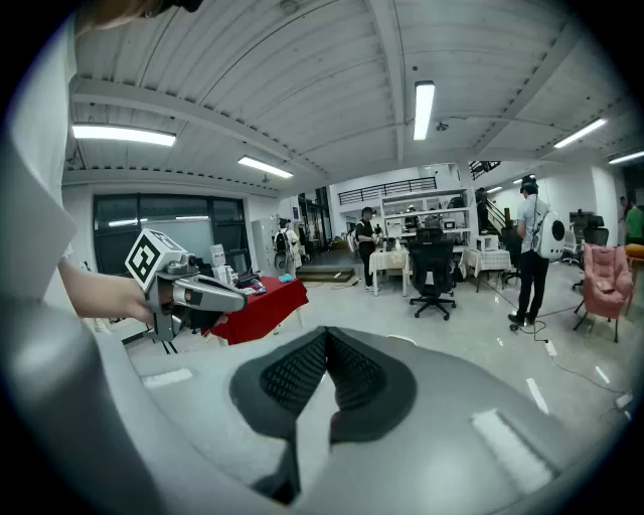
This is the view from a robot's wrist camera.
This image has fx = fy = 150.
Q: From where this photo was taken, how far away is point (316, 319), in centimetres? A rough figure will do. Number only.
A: 212
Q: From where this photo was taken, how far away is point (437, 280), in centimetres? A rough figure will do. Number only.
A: 152
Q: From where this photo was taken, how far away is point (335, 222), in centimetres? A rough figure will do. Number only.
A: 723
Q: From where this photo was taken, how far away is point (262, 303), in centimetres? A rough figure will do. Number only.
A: 109
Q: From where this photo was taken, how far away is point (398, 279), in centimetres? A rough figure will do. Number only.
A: 324
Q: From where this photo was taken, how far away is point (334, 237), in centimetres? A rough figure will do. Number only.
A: 743
